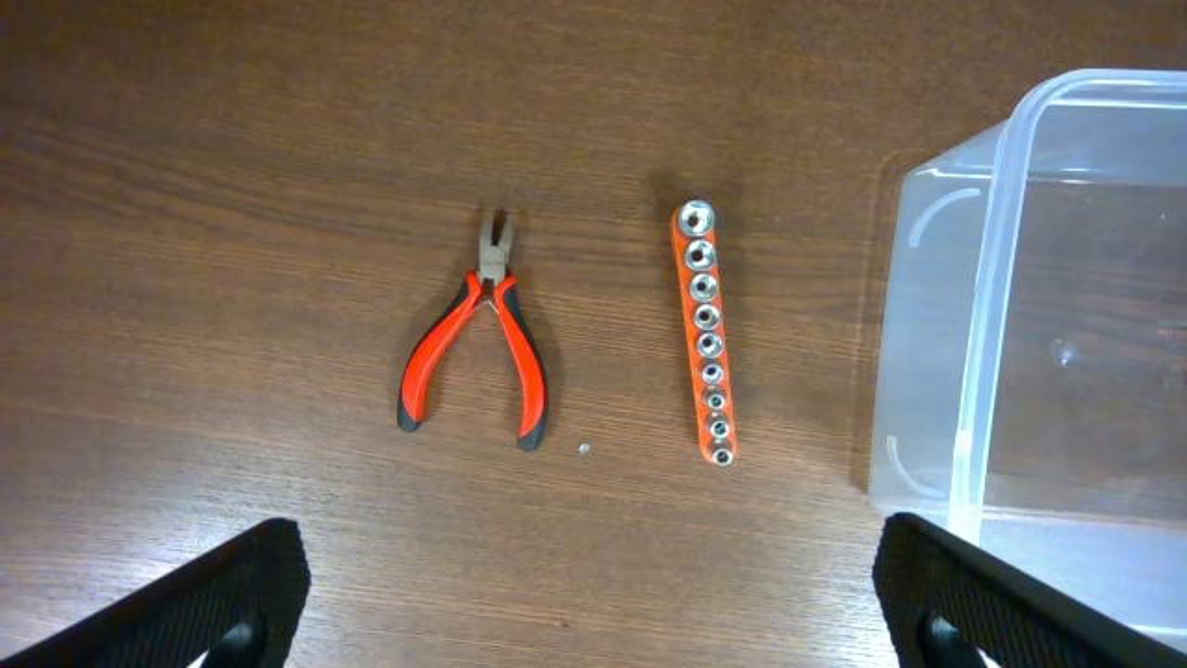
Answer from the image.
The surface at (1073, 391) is 0 centimeters above the tabletop.
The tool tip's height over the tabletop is 20 centimeters.
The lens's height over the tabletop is 29 centimeters.
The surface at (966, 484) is 10 centimeters above the tabletop.
